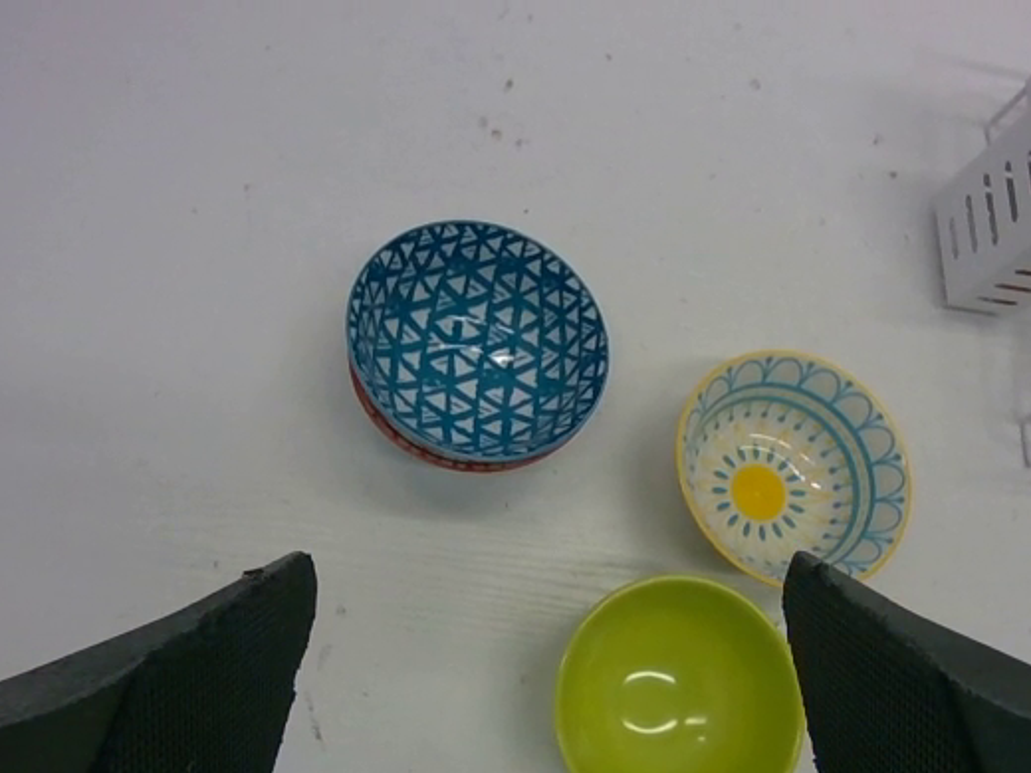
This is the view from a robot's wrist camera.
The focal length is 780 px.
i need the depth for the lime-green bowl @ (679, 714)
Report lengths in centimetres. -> about 36.6 centimetres
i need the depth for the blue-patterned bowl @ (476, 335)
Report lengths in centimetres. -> about 39.1 centimetres
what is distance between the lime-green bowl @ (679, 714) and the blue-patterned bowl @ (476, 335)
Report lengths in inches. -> about 8.3 inches
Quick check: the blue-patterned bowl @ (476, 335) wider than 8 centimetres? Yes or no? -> yes
